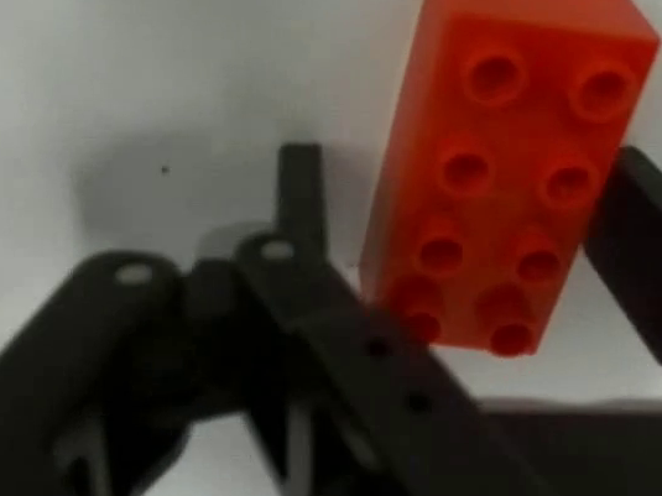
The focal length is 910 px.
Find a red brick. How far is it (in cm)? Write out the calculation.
Position in the image: (511, 155)
Edges: (390, 134), (604, 186)
Apparent size = sqrt((604 - 390)**2 + (186 - 134)**2) = 220 px
Physical size ~ 3.4 cm
Depth = focal length * physical size / apparent size = 910 * 3.4 / 220 = 14.1 cm
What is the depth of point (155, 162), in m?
0.162
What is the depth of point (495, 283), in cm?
15.1
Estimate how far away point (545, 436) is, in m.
0.091
